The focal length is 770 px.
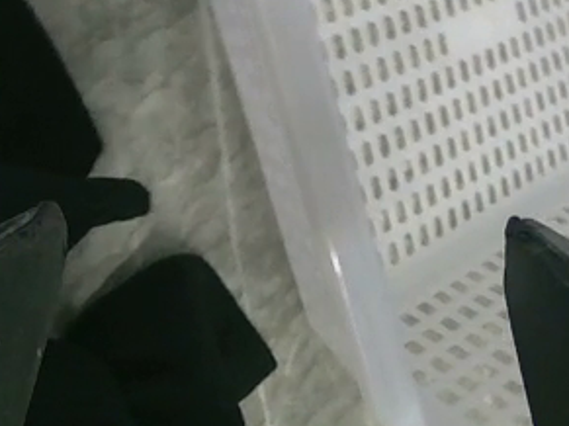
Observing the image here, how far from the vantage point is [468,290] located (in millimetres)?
350

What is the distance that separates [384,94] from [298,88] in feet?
0.516

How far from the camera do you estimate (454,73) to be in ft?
1.174

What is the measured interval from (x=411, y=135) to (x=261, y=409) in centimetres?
13.6

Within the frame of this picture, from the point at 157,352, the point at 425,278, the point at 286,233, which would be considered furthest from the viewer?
the point at 425,278

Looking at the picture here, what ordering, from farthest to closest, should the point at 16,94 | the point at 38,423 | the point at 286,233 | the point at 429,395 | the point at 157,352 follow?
the point at 286,233
the point at 429,395
the point at 157,352
the point at 16,94
the point at 38,423

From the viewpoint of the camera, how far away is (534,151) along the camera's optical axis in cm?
39.6

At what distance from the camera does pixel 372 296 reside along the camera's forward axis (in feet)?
0.673

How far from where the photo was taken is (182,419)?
10.12 inches

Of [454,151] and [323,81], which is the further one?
[454,151]

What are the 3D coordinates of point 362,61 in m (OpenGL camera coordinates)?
(0.034, 0.066, -0.327)

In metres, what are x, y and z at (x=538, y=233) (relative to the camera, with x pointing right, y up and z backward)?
(0.044, -0.003, -0.133)

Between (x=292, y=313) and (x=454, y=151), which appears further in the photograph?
(x=454, y=151)

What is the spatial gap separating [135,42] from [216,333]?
0.361 feet

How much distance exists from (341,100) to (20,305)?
0.703 feet

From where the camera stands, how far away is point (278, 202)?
0.303 metres

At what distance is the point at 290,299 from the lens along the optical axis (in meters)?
0.324

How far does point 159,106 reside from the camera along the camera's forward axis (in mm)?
280

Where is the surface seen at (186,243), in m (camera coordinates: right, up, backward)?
(-0.037, -0.011, -0.293)

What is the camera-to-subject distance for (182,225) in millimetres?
292

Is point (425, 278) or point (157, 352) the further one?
point (425, 278)

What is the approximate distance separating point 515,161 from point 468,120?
0.041 metres

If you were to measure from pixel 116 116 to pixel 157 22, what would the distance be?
1.47 inches
